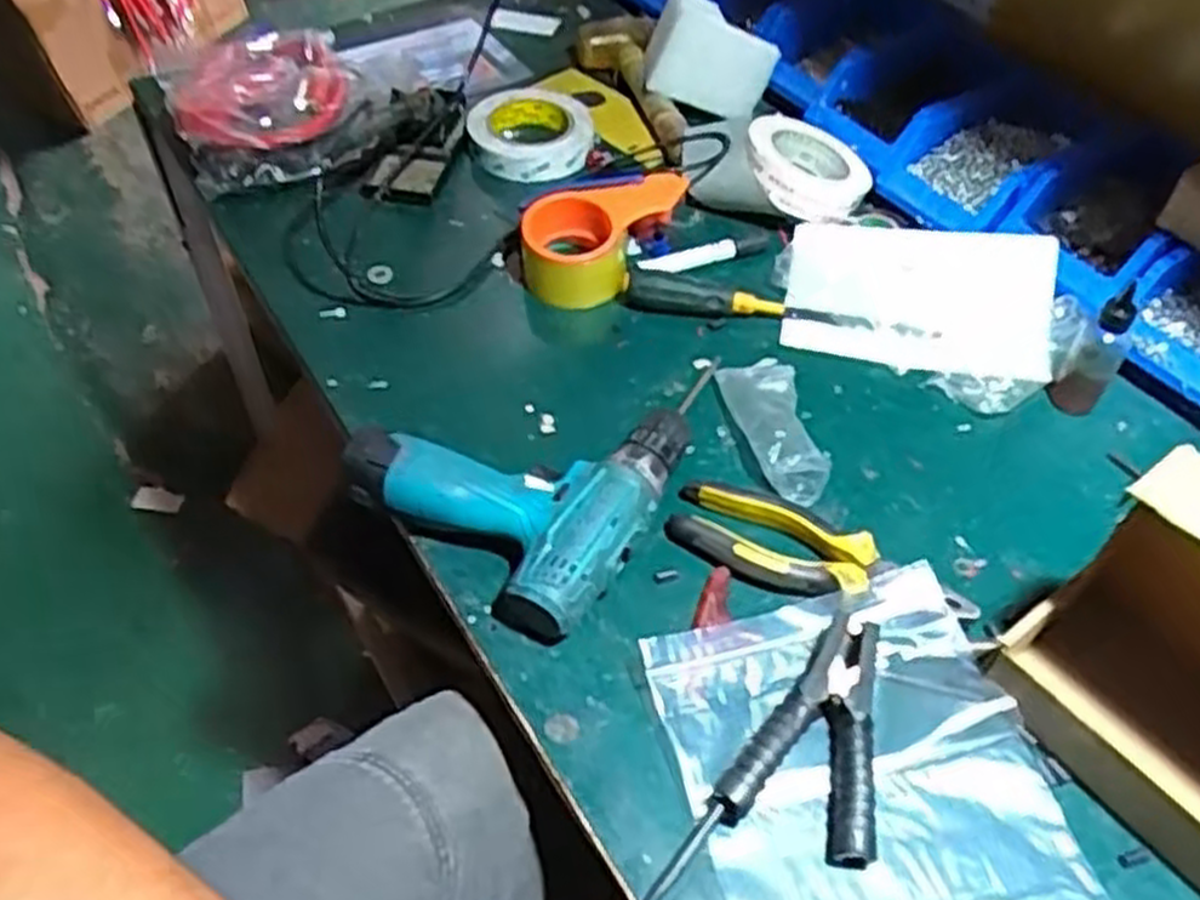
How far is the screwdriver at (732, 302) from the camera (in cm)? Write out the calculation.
Edges: (629, 270), (869, 327)
Physical size across the line of sight: about 20.2 cm
Size in the image = sqrt((869 - 629)^2 + (327 - 270)^2) = 247 px
Focal length: about 970 px
Distance from the camera = focal length * physical size / size in the image = 970 * 20.2 / 247 = 79.3 cm
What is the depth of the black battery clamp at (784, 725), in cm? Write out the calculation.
Edges: (837, 614), (834, 865)
Physical size across the line of sight: about 14.5 cm
Size in the image = sqrt((837 - 834)^2 + (865 - 614)^2) = 251 px
Distance from the camera = focal length * physical size / size in the image = 970 * 14.5 / 251 = 56.0 cm
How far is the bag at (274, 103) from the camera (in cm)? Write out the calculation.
Edges: (176, 131), (366, 92)
Physical size across the line of sight: about 17.5 cm
Size in the image = sqrt((366 - 176)^2 + (131 - 92)^2) = 194 px
Distance from the camera = focal length * physical size / size in the image = 970 * 17.5 / 194 = 87.5 cm
